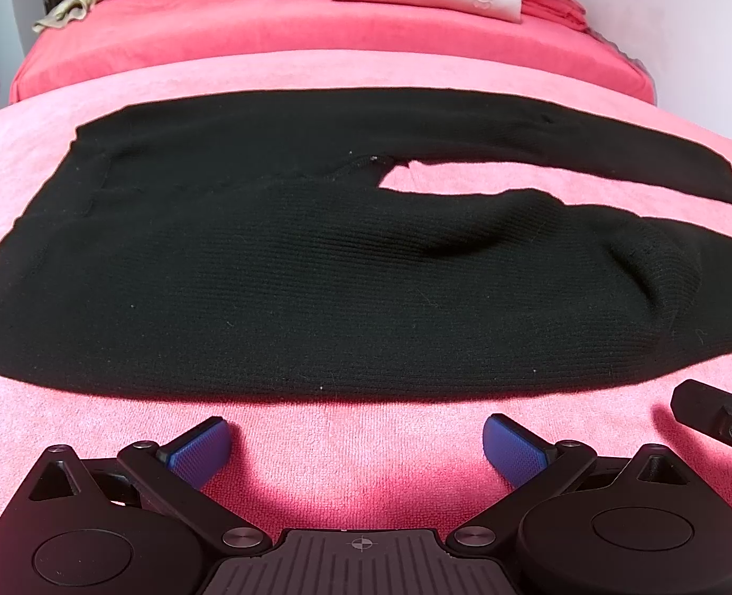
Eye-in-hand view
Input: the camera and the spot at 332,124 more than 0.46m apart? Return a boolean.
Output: False
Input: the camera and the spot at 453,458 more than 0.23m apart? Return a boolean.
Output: False
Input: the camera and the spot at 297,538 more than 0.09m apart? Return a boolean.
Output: False
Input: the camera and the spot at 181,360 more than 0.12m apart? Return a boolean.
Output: True
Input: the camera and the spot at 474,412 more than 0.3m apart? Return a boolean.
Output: False
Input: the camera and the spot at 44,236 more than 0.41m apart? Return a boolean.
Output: False
